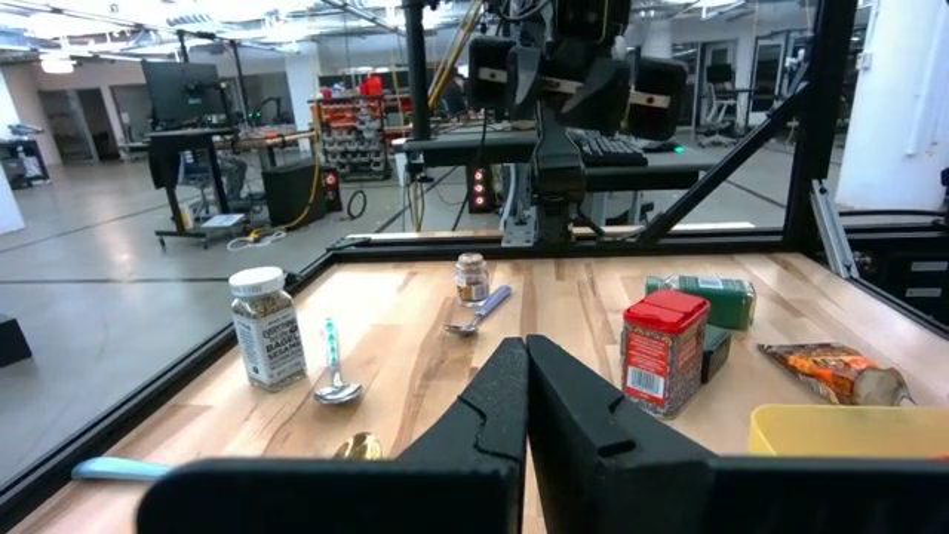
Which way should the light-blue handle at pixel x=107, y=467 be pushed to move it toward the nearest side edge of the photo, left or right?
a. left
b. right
a
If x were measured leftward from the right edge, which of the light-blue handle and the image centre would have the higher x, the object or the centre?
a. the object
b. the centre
a
